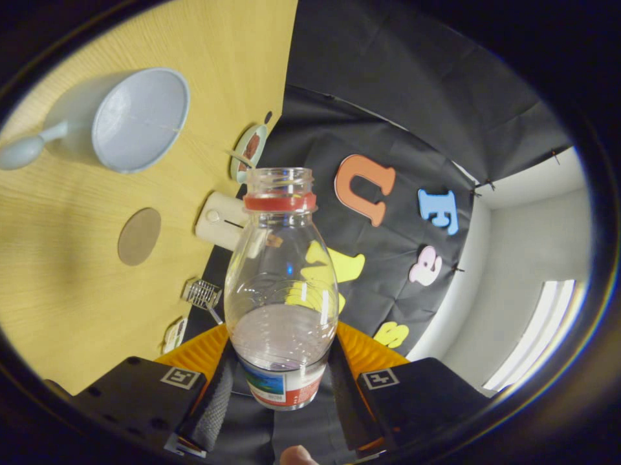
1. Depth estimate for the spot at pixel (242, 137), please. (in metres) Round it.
The camera is 0.52 metres from the spot at pixel (242, 137).
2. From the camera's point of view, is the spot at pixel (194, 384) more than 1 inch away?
Yes.
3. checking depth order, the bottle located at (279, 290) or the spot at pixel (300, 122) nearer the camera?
The bottle located at (279, 290) is in front.
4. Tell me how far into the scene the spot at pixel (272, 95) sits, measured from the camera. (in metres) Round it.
Close to 0.58 metres.
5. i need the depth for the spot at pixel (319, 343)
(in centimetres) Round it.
It's roughly 9 centimetres from the lens.
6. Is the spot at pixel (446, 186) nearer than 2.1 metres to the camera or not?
Yes.
